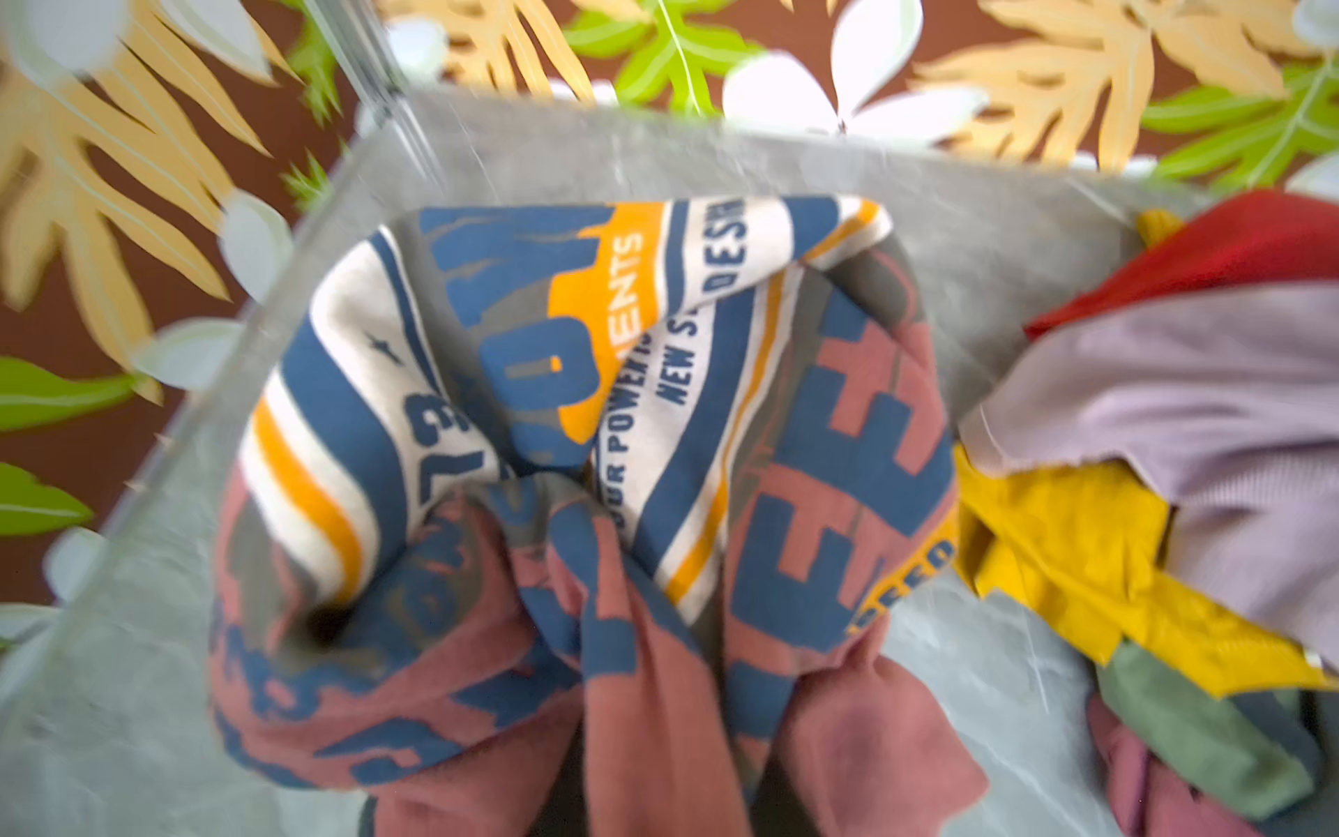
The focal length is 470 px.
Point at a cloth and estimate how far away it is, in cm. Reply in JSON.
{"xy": [1062, 530], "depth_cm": 25.4}
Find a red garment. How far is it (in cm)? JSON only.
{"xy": [1160, 806], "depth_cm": 21.7}
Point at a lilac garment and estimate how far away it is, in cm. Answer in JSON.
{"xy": [1192, 385], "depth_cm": 20.7}
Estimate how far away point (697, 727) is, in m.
0.067
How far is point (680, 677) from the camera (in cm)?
6.8
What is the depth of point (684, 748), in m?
0.063
